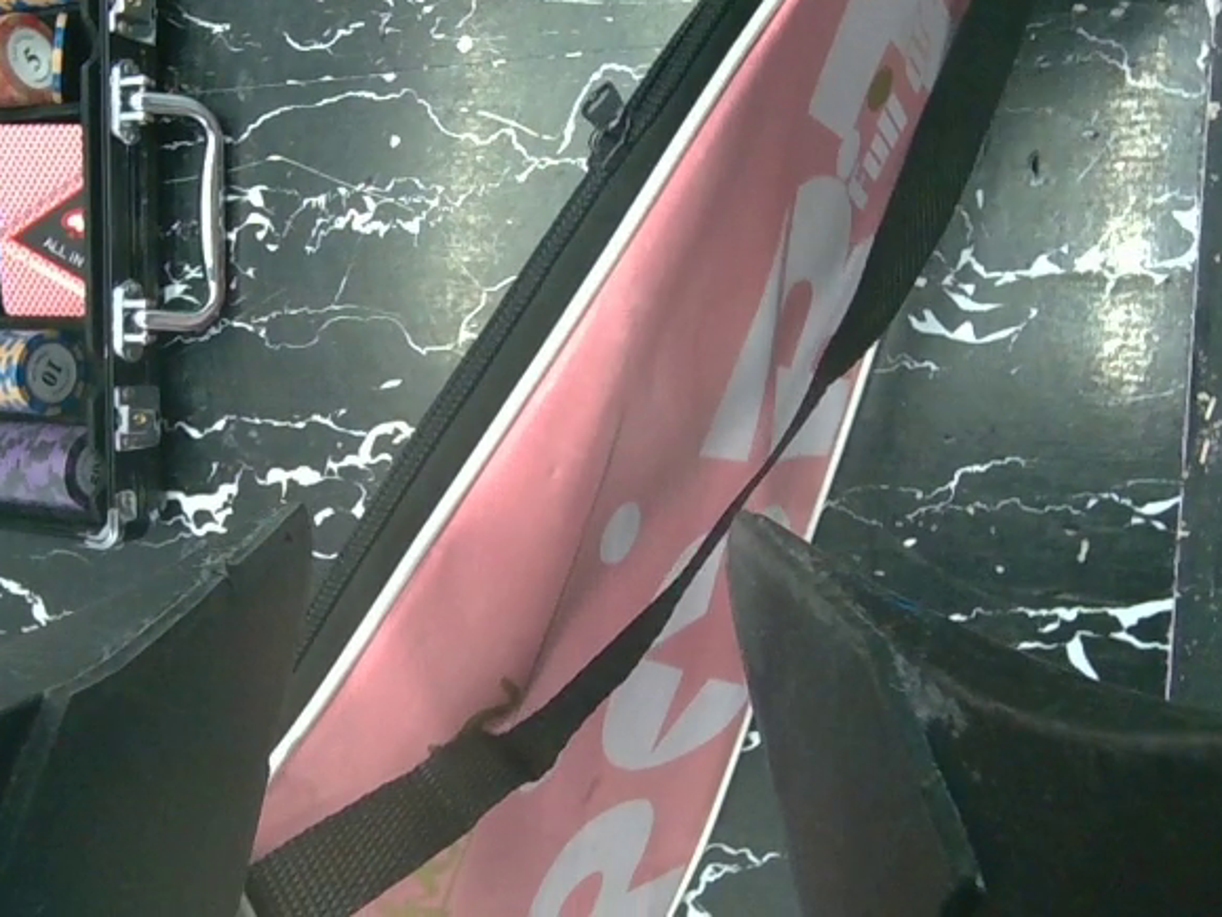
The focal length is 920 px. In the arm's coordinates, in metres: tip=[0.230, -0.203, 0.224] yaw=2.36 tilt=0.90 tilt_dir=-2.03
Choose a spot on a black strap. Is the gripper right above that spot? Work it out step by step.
Black strap: pixel (380, 837)
Spot straight below the gripper: (553, 513)
Gap right in the picture ≈ -0.024 m
Gap up in the picture ≈ -0.054 m
Picture right, in the arm's axes = (cos(yaw), sin(yaw)) = (cos(2.36), sin(2.36)) = (-0.710, 0.704)
Picture up, in the arm's axes = (-sin(yaw), cos(yaw)) = (-0.704, -0.710)
Move = gap right × picture right + gap up × picture up = -0.024 × (-0.710, 0.704) + (-0.054) × (-0.704, -0.710) = (0.055, 0.021) m
Target = tip + move = (0.230, -0.203) + (0.055, 0.021) = (0.285, -0.182) m
Distance to move = √(0.055² + 0.021²) = 0.059 m
Lined up (within 0.02 m)? 0.059 ≥ 0.02, so no
